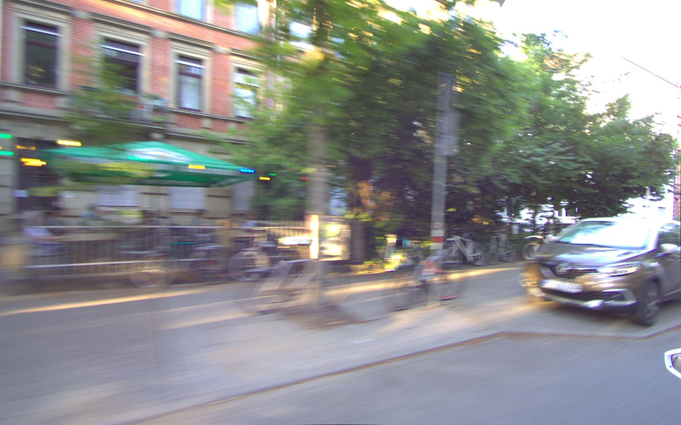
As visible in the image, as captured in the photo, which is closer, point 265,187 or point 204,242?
point 204,242

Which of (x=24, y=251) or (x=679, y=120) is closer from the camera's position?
(x=24, y=251)

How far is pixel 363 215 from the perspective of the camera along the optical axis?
8.91 m

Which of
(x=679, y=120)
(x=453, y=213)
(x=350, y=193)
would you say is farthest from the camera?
(x=679, y=120)

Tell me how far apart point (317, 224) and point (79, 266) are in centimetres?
578

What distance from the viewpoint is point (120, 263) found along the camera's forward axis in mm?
7744

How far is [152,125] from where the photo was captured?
11.8 metres

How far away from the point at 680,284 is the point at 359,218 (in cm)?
634

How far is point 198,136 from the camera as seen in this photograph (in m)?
13.3

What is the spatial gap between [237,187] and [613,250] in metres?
12.5

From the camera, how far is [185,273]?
22.1 ft

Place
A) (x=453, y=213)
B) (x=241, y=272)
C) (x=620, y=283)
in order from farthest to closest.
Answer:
(x=453, y=213) → (x=241, y=272) → (x=620, y=283)

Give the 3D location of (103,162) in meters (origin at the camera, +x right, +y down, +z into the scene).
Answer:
(-4.32, -0.92, 6.30)

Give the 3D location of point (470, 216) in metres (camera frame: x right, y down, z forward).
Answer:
(4.30, 0.06, 11.76)

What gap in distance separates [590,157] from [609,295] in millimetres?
10316

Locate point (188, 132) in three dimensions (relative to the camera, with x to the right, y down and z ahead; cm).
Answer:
(-574, -293, 1295)

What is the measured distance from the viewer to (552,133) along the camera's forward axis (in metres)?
11.1

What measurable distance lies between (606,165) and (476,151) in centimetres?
1132

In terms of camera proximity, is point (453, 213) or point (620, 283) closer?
point (620, 283)

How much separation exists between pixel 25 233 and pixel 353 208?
22.0 feet

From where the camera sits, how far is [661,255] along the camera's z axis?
5658 mm

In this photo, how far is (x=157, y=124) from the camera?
11787mm

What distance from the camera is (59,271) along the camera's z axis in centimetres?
641
